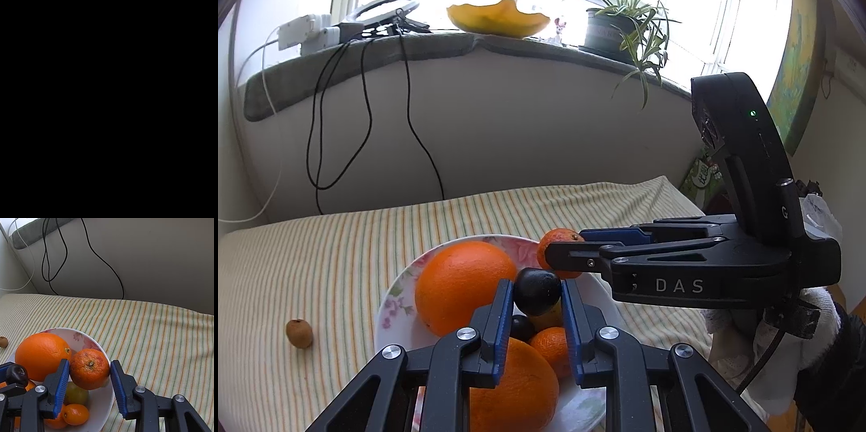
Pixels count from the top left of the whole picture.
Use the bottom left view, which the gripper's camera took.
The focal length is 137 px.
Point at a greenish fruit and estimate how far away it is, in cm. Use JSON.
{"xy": [77, 395], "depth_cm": 13.5}
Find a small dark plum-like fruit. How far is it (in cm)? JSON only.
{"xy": [17, 373], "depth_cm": 10.1}
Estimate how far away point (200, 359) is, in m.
0.14
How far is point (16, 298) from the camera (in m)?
0.40
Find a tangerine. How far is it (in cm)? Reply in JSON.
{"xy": [89, 373], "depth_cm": 10.9}
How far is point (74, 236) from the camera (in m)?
0.30
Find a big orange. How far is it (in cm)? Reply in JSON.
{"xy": [41, 356], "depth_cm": 14.5}
